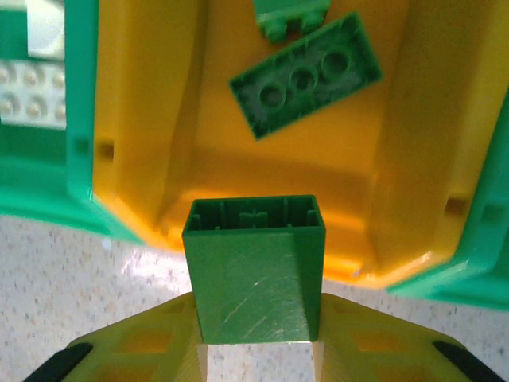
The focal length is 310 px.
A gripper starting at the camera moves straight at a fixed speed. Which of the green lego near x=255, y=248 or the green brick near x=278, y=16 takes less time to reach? the green lego
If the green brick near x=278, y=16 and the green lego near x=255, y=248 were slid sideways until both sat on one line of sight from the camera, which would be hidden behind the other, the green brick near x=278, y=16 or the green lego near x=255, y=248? the green brick
